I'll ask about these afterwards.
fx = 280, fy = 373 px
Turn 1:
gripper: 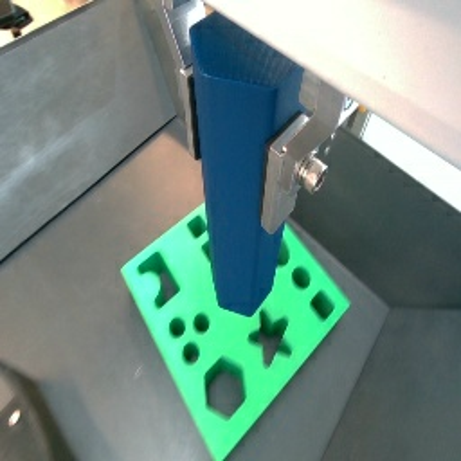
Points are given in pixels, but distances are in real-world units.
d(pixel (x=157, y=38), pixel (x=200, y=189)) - 25.0cm
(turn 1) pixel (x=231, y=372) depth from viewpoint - 37.7cm
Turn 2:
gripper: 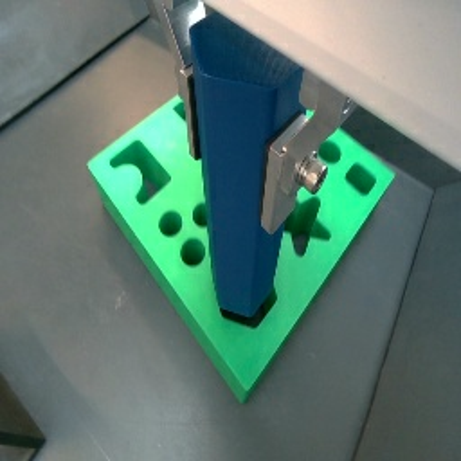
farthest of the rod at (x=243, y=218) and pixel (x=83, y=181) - pixel (x=83, y=181)
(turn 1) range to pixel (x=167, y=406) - 37.2cm
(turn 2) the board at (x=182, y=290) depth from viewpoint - 23.4cm
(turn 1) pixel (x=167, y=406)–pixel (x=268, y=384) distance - 13.8cm
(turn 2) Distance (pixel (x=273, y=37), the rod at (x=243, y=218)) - 7.6cm
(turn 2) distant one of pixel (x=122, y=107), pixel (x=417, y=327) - pixel (x=122, y=107)
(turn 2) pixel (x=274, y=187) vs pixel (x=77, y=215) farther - pixel (x=77, y=215)
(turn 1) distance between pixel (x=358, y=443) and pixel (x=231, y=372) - 16.5cm
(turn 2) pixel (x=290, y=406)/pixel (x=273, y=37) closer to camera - pixel (x=273, y=37)
